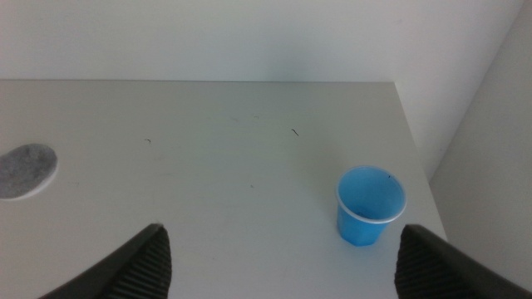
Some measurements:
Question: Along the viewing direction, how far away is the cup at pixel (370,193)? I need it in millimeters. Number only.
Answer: 431

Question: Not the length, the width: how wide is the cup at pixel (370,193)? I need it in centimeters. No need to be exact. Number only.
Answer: 7

